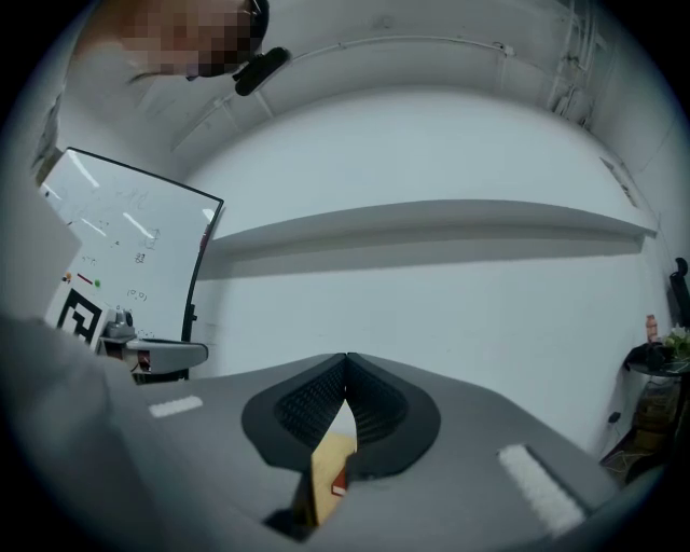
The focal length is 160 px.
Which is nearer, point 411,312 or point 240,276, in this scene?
point 411,312

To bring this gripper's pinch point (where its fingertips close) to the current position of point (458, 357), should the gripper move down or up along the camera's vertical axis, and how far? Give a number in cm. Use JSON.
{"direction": "down", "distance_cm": 21.3}

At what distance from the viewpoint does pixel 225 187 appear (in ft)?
2.78

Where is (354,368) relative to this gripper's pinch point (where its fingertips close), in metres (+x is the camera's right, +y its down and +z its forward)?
(0.011, 0.007, -0.012)

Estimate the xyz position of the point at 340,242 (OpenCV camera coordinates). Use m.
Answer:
(-0.034, -0.133, 0.667)

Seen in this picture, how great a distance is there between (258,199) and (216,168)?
1114 mm

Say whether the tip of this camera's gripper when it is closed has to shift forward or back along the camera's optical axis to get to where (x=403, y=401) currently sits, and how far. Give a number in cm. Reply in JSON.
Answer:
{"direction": "back", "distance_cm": 5.0}

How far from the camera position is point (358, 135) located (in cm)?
67.1

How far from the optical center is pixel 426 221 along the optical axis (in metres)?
0.55

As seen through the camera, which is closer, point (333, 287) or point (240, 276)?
point (333, 287)

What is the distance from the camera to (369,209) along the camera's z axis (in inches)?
19.91

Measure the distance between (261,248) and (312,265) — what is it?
0.33 meters

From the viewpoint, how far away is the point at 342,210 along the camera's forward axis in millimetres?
513

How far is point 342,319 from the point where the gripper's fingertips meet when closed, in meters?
0.47

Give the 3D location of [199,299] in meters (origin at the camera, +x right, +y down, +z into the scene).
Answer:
(-0.917, 0.157, 0.794)

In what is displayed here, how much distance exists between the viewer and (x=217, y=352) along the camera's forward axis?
642 millimetres

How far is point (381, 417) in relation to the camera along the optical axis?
0.07 meters

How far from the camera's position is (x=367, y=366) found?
0.291ft

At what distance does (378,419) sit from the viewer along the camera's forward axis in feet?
0.23

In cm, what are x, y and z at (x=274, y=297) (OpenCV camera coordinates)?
(-31.7, 10.0, 65.9)

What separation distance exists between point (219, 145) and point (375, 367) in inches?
108.46

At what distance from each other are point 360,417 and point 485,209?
672 millimetres

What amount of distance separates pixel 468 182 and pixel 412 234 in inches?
10.92

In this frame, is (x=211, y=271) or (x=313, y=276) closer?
(x=313, y=276)

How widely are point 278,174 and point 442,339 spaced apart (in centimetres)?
99.1

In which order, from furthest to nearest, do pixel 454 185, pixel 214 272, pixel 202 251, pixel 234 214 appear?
pixel 214 272 → pixel 234 214 → pixel 202 251 → pixel 454 185

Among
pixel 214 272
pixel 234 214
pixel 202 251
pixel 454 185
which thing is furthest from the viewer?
pixel 214 272
